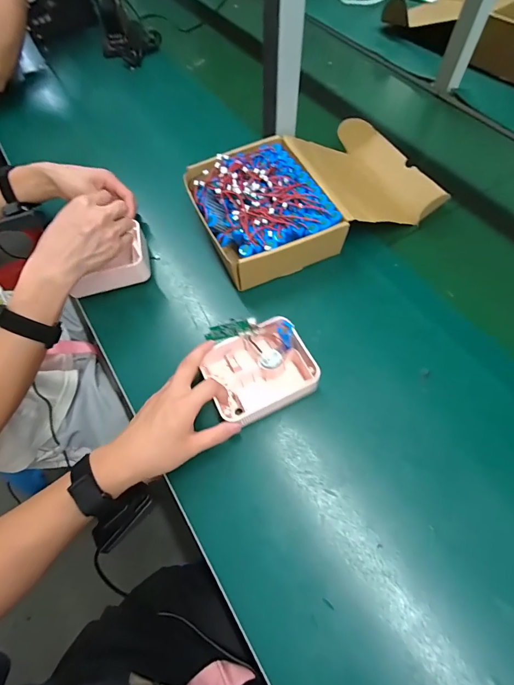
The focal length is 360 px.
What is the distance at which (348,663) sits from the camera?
33.7 centimetres

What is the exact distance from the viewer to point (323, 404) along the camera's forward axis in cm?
47.1

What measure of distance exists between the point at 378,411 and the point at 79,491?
352mm

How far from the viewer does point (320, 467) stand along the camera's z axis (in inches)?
16.34

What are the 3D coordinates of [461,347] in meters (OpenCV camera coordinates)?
(0.271, 0.006, 0.471)

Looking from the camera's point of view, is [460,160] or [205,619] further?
[460,160]

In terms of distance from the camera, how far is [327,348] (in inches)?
19.77

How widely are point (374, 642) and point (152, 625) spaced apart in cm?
25.5

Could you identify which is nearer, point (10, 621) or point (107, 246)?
point (107, 246)

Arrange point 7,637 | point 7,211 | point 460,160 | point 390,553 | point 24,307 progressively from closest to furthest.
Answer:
1. point 390,553
2. point 24,307
3. point 7,211
4. point 460,160
5. point 7,637

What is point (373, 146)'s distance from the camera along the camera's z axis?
2.103ft

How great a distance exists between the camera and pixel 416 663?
32.9cm

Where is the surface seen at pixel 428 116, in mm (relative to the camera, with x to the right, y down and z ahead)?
(391, -514, 810)

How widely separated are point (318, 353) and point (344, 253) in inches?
6.30

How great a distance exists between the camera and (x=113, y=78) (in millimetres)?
844

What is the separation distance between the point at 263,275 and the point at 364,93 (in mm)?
848

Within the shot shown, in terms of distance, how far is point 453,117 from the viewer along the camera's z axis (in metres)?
0.77

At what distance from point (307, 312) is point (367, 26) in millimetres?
865

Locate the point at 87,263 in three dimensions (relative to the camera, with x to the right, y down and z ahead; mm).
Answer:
(-212, -99, 446)

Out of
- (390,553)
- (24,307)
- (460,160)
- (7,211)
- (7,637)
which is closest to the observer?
(390,553)

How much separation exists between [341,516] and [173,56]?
1.04 meters

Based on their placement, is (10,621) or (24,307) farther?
(10,621)

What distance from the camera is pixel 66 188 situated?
535mm
